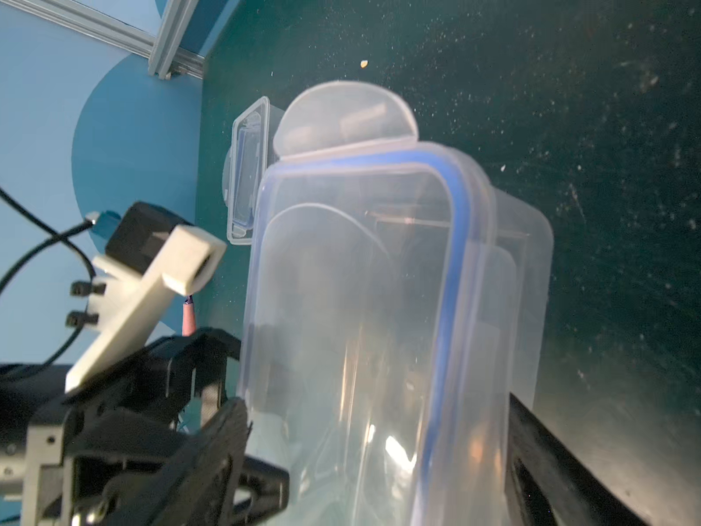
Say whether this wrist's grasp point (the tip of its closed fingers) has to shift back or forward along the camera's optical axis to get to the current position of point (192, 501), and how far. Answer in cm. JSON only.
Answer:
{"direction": "back", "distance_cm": 2.3}

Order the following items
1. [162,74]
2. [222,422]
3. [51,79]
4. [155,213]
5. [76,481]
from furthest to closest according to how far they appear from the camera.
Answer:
[162,74] > [51,79] > [155,213] > [76,481] > [222,422]

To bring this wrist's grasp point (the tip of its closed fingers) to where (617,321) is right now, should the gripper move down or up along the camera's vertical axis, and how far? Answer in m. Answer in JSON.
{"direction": "up", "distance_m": 0.024}

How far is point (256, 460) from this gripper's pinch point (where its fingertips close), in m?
0.072

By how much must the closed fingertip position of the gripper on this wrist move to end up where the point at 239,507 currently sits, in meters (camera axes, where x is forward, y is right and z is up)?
(0.034, -0.055, -0.050)

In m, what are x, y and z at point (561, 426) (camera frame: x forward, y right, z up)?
(0.133, 0.095, -0.068)

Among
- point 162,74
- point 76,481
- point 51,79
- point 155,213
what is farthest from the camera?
point 162,74

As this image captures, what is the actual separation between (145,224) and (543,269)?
202 millimetres

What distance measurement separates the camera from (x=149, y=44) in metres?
0.583

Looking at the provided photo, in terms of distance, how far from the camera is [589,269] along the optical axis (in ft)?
0.410

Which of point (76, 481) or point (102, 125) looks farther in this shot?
point (102, 125)

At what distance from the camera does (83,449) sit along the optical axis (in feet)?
0.381

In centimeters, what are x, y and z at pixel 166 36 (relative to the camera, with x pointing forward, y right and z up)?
(53.3, -33.8, 38.9)

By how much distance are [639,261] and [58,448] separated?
23.5 centimetres

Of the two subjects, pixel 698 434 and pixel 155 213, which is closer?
pixel 698 434

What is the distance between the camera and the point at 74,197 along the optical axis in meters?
0.554

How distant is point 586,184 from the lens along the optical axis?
125mm

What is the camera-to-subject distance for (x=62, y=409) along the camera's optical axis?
13.0 centimetres

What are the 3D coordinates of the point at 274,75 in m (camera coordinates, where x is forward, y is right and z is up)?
(0.358, -0.094, 0.217)

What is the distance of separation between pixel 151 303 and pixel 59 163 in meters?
0.593

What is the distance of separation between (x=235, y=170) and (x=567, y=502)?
376 millimetres

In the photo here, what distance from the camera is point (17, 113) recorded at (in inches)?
19.83

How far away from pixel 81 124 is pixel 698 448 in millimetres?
823

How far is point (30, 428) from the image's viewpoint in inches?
4.72

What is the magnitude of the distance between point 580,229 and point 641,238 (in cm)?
2.0

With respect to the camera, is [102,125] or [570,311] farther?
[102,125]

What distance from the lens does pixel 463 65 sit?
0.170m
